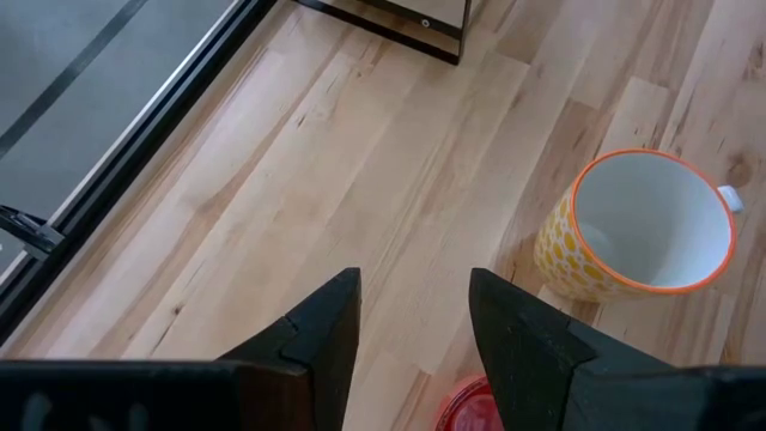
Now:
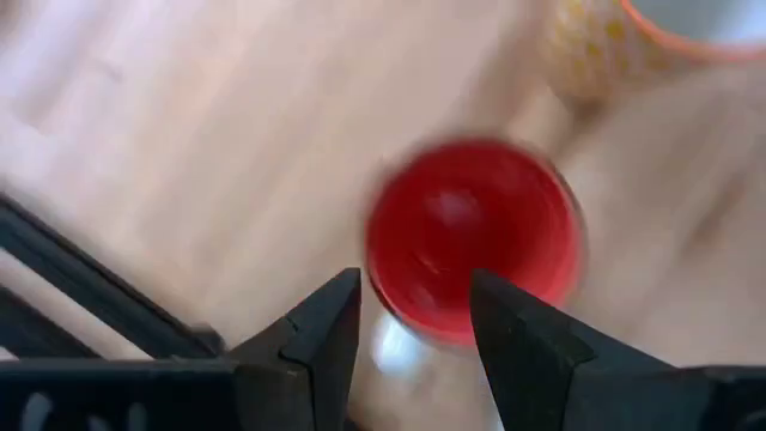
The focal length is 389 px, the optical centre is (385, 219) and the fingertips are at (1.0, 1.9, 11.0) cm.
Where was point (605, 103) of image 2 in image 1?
[596, 303]
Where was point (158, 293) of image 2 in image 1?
out of view
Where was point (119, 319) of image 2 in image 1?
out of view
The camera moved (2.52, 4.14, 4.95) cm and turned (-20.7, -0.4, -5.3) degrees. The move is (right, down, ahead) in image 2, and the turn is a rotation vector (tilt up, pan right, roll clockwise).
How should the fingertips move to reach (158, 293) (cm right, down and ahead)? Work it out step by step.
Match in image 1: out of view, so can't triangulate
Estimated depth ≈ 27.0 cm
Right of the camera ≈ -15.9 cm
Down from the camera ≈ 5.2 cm
Offset = (right, down, depth) − fingertips = (-15.9, 5.2, 27.0) − (1.0, 1.9, 11.0) = (-16.9, 3.3, 16.0) cm
Would the fingertips close on that exact spot? no
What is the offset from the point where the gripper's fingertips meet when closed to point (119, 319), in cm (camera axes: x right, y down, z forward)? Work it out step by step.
Match in image 1: out of view, so can't triangulate
Estimated depth ≈ 26.4 cm
Right of the camera ≈ -18.3 cm
Down from the camera ≈ 6.9 cm
Offset = (right, down, depth) − fingertips = (-18.3, 6.9, 26.4) − (1.0, 1.9, 11.0) = (-19.3, 5.0, 15.4) cm
Would the fingertips close on that exact spot? no
